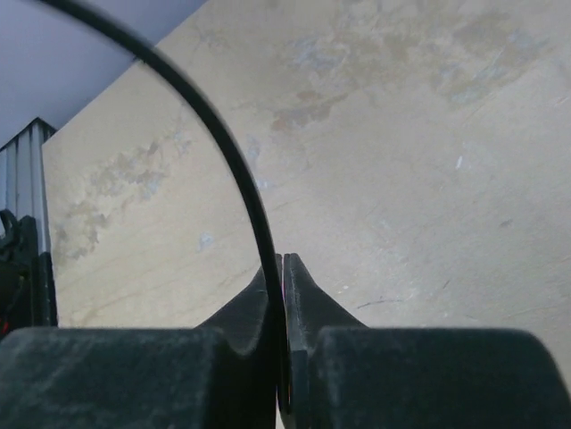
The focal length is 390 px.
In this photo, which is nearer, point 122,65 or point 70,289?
point 70,289

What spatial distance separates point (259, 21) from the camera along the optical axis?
0.449 metres

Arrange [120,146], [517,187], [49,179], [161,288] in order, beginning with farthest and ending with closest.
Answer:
[49,179], [120,146], [161,288], [517,187]

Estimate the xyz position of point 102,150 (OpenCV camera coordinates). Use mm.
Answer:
(-229, -80, 483)

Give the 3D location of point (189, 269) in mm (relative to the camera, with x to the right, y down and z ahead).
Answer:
(-84, 48, 337)

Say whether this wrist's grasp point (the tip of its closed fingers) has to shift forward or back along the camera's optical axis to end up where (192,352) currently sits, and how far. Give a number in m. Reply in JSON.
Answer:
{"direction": "back", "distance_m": 0.116}

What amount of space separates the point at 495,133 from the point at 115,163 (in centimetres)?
39.6

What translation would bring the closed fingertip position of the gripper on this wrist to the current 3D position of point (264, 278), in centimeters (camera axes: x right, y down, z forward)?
(-0.5, 0.1, -3.6)

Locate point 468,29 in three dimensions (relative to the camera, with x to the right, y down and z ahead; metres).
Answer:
(0.149, -0.150, 0.313)

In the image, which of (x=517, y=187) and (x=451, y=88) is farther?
(x=451, y=88)

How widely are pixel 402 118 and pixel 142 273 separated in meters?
0.267

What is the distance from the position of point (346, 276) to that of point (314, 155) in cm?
11.1

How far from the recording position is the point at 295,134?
348 mm

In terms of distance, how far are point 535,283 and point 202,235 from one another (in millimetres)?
253

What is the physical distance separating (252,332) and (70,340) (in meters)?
0.044

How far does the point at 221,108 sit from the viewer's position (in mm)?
411

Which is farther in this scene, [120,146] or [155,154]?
[120,146]

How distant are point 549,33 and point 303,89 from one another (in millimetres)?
196

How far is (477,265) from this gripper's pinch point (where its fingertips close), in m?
0.147

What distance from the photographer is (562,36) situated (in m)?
0.275

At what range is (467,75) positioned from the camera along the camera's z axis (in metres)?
0.295

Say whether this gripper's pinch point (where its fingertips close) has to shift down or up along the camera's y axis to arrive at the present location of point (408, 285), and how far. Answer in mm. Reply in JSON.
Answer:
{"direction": "down", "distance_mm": 28}

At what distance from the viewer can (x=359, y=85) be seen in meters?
0.339

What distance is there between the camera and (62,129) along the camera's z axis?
1.829ft

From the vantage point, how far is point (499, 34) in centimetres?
29.8

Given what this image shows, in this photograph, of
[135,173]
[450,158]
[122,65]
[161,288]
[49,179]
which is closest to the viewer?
[450,158]

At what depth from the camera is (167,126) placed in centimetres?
44.1
